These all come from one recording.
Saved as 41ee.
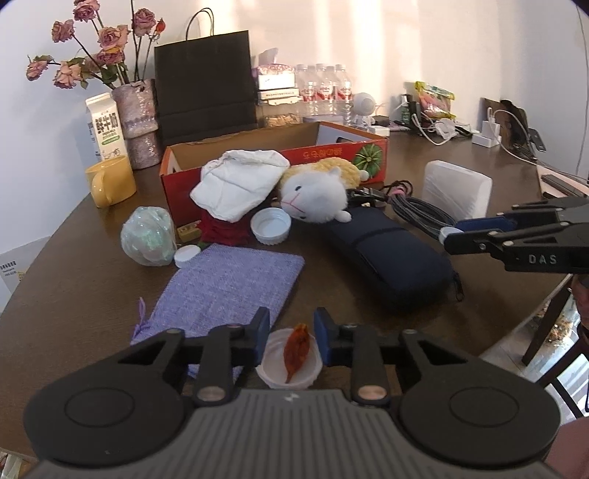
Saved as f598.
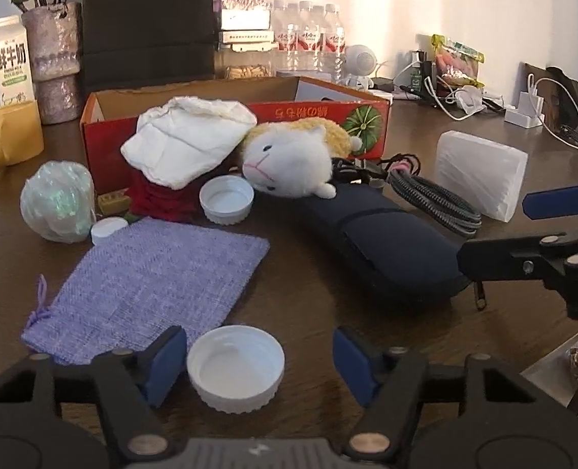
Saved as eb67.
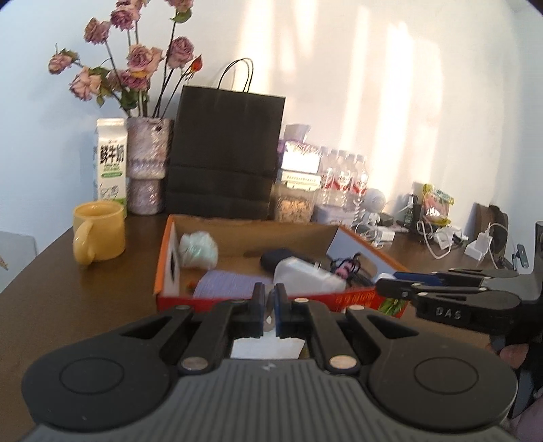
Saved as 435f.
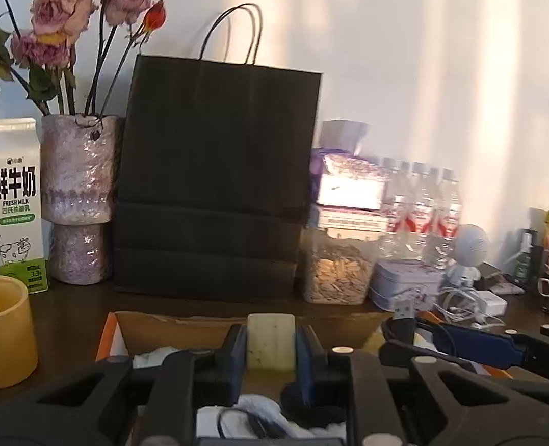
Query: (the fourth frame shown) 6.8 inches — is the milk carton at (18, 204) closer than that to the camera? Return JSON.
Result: {"value": false}
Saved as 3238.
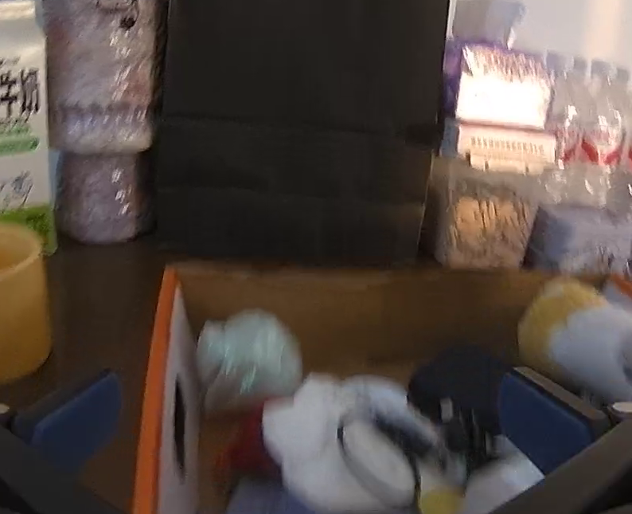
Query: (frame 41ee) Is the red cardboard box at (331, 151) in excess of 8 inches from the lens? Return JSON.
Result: {"value": true}
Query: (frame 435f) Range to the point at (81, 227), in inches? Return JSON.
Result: {"value_in": 19.1}
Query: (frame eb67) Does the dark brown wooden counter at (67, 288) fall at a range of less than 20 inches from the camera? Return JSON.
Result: {"value": true}
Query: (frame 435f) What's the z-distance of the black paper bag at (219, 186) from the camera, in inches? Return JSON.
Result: {"value_in": 19.7}
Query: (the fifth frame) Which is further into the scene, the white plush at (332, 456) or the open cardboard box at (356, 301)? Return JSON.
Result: {"value": "open cardboard box"}
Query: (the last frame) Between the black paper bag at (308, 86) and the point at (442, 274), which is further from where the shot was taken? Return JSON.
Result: {"value": "black paper bag at (308, 86)"}
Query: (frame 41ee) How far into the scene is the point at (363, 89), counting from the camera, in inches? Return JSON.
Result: {"value_in": 32.0}
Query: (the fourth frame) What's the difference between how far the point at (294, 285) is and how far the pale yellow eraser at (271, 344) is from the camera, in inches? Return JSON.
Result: {"value_in": 17.9}
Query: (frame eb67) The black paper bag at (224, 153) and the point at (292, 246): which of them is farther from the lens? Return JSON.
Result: {"value": "black paper bag at (224, 153)"}
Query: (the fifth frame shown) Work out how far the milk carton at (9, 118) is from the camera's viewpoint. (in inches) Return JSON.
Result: {"value_in": 18.1}
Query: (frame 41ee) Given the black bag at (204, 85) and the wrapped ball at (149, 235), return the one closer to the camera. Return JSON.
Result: {"value": "wrapped ball"}
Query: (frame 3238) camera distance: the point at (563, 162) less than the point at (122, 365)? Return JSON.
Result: {"value": false}
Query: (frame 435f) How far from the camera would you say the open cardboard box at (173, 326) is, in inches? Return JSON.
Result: {"value_in": 12.7}
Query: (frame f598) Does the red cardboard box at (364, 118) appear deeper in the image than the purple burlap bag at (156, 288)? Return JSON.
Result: {"value": true}
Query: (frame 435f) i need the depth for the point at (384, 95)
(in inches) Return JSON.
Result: {"value_in": 24.5}
